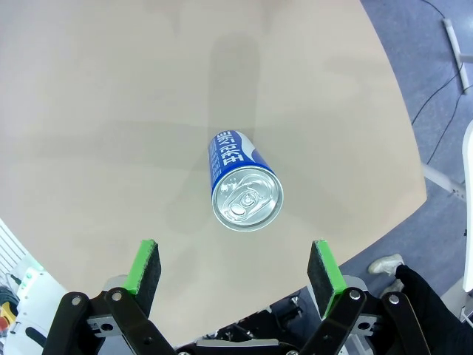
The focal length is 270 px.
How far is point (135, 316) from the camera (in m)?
0.077
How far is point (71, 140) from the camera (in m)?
0.278
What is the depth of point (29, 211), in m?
0.302
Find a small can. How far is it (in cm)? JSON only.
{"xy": [247, 188], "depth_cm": 18.8}
